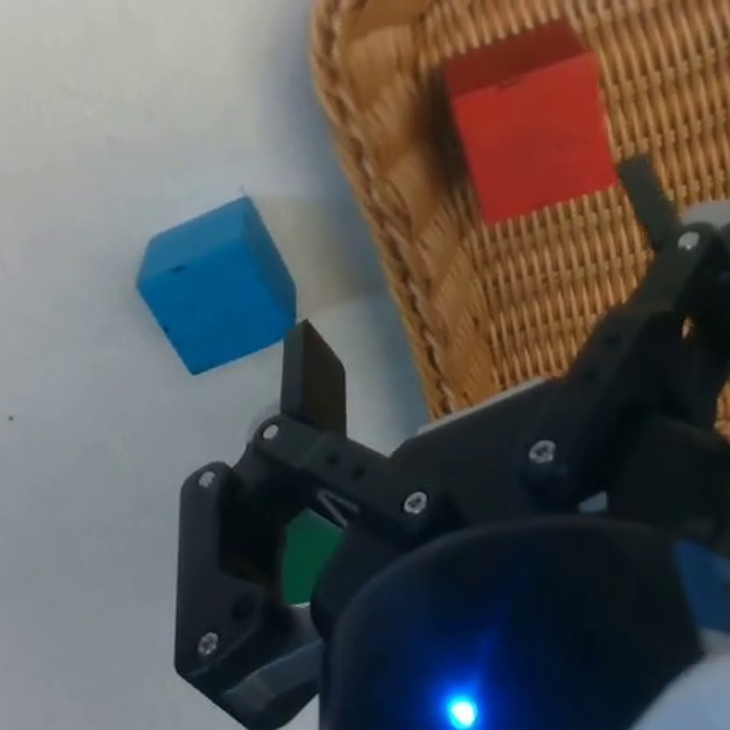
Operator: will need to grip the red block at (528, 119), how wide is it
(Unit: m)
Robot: The width across the red block at (528, 119) works out to 0.049m.
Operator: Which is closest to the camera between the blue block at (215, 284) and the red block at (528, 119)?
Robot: Weighing the blue block at (215, 284) against the red block at (528, 119) for camera distance, the nearer is the red block.
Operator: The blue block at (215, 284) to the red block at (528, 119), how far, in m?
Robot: The actual distance between the blue block at (215, 284) and the red block at (528, 119) is close to 0.138m.
